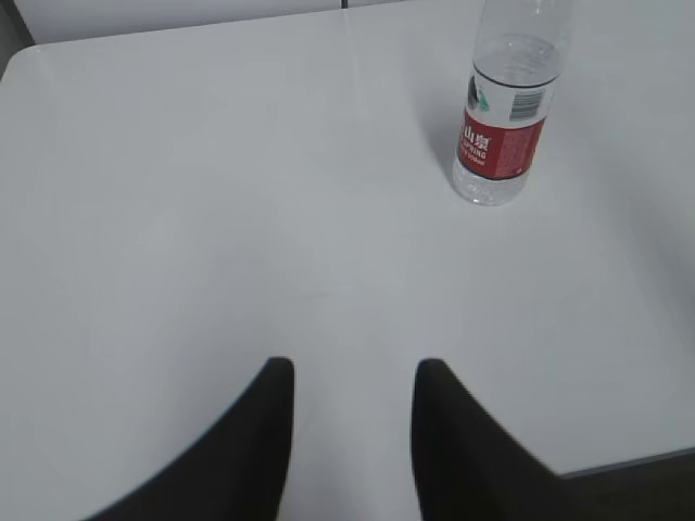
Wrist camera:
[INFO] the red-and-white label @ 505,116 span across (metres): 0.051
[INFO] depth at the bottle @ 522,42 (metres): 0.317
[INFO] camera range to the red-and-white label @ 505,116 (metres): 0.346
